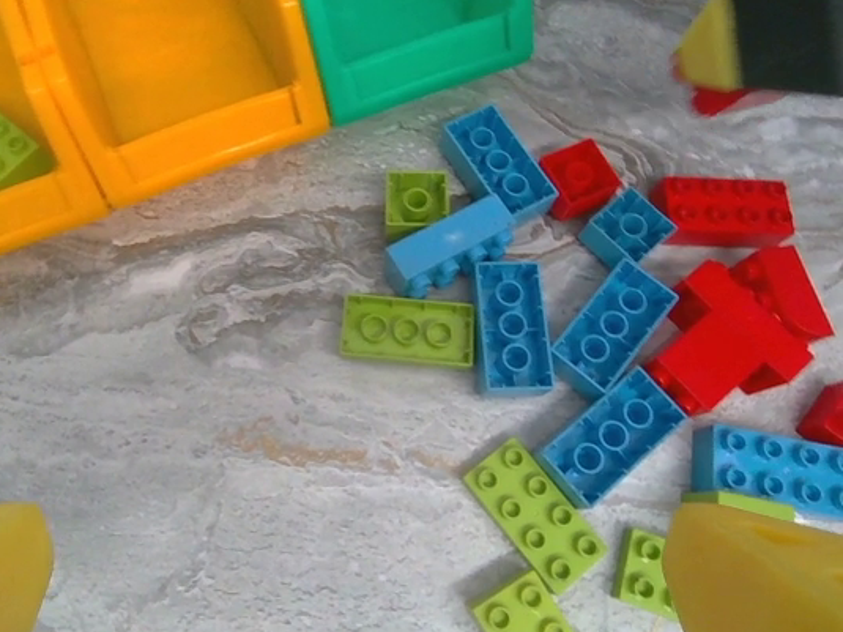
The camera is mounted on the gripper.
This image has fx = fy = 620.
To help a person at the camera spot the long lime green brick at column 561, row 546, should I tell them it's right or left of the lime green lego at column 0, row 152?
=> Right.
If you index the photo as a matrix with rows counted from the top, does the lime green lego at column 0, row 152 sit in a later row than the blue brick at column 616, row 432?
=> No.
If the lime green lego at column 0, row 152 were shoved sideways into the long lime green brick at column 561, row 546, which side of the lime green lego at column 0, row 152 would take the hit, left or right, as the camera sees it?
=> Right.
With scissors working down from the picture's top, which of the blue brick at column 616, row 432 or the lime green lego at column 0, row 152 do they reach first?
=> The lime green lego.
